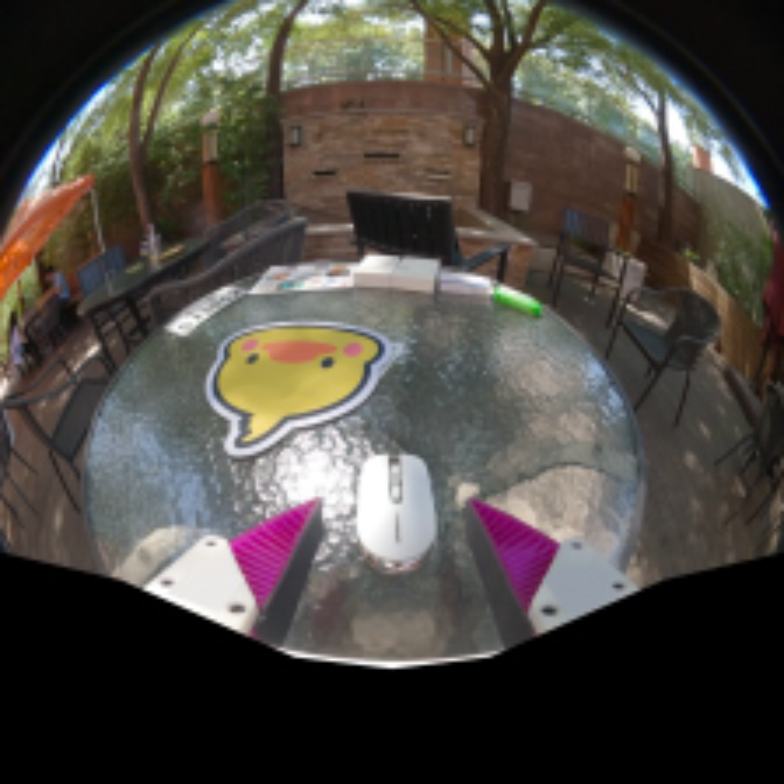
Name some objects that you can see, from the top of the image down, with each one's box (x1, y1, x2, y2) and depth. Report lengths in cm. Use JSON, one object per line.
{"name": "white box", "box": [508, 182, 532, 214], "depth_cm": 341.7}
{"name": "black metal bench", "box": [346, 192, 508, 280], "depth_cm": 101.0}
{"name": "wicker chair", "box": [550, 206, 620, 308], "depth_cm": 314.0}
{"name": "wicker chair", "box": [150, 217, 308, 326], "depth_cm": 85.0}
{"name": "white box", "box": [354, 256, 399, 287], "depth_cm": 53.8}
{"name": "white box", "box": [388, 256, 441, 294], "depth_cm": 53.3}
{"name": "green marker", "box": [494, 284, 542, 318], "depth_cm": 51.0}
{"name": "yellow duck mouse pad", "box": [206, 322, 396, 458], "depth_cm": 34.5}
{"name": "white computer mouse", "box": [357, 455, 438, 570], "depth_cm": 19.8}

